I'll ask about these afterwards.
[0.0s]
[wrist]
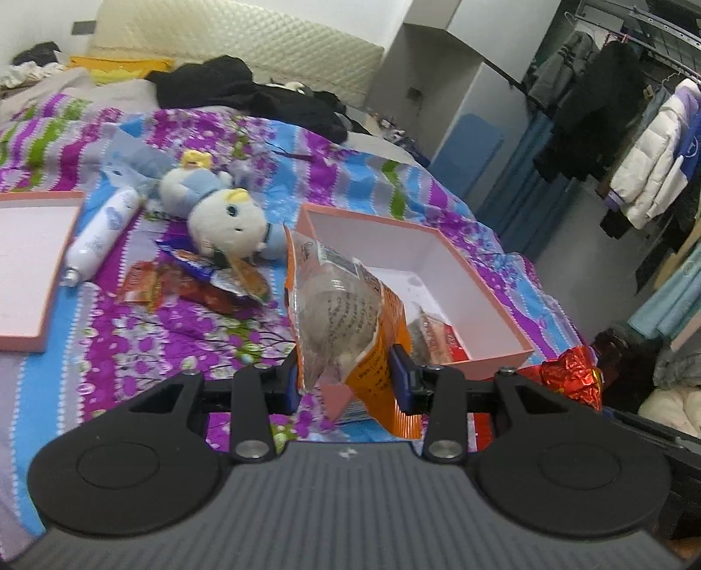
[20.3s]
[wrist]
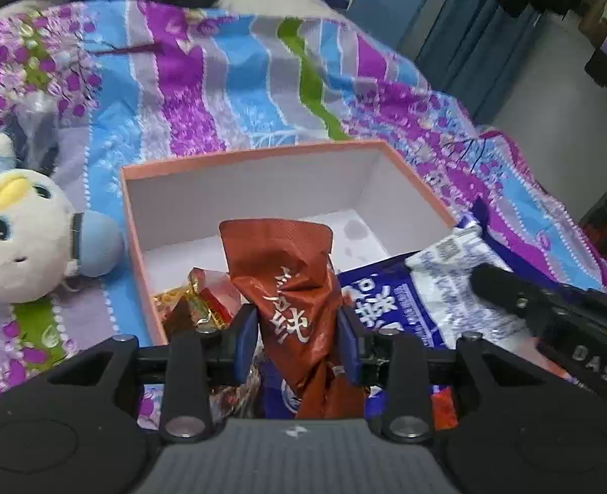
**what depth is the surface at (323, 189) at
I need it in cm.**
45.7 cm

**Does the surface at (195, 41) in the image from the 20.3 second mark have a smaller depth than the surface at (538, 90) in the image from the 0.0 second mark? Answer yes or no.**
Yes

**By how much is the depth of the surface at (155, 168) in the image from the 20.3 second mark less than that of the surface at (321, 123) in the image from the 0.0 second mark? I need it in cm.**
63.9 cm

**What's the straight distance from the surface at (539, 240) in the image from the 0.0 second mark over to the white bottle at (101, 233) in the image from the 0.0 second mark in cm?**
258.7 cm

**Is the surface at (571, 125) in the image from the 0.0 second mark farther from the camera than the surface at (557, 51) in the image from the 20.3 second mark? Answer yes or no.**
No

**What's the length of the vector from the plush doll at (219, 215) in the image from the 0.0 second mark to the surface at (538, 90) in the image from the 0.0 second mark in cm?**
160.6 cm

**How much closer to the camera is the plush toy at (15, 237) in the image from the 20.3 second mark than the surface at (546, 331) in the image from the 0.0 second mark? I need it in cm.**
51.6 cm

